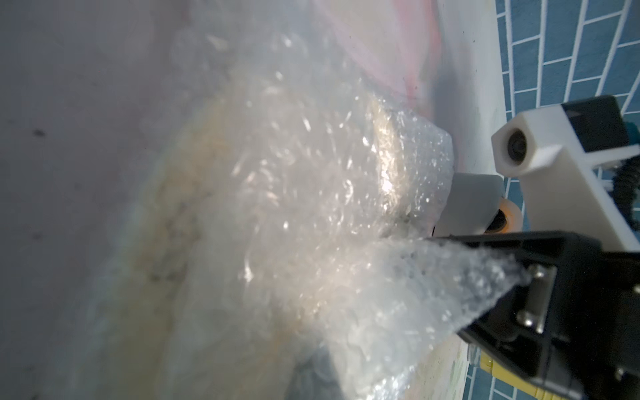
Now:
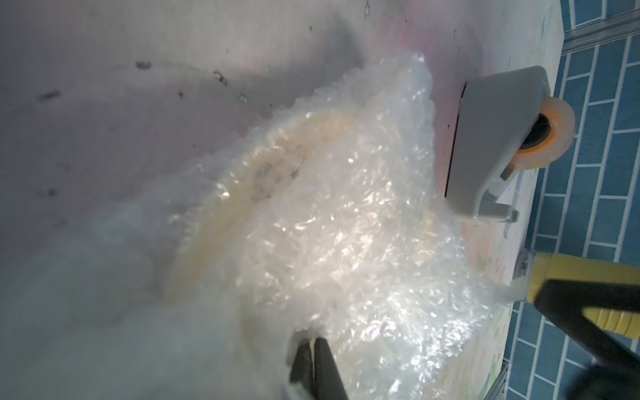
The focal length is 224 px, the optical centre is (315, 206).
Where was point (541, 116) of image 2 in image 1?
[500, 211]
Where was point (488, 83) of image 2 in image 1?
[464, 178]
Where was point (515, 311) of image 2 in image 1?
[468, 380]
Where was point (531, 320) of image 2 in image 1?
[482, 391]
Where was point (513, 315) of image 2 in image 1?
[466, 384]
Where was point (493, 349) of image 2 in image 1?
out of view
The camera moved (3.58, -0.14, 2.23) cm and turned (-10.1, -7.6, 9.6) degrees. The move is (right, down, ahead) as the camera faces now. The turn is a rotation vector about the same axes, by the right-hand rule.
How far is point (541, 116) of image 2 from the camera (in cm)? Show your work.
Match in image 1: (500, 211)
Lens distortion: small
With the camera's turn undone = (500, 211) rotated by (10.1, 7.6, -9.6) degrees = (557, 130)
Shift in x = 557 - 541 = 16 px
Pixels from centre = 557 - 315 = 242 px
Depth = (focal length × move right - pixels from centre × move ahead) / shift = (224 × 3.58 - 242 × 2.23) / 16 = (801.92 - 539.66) / 16 = 262.26 / 16 = 16.4 cm
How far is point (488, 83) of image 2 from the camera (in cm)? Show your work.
Match in image 1: (464, 178)
Lens distortion: small, but non-square pixels can throw off triangulation
Depth ≈ 18.0 cm
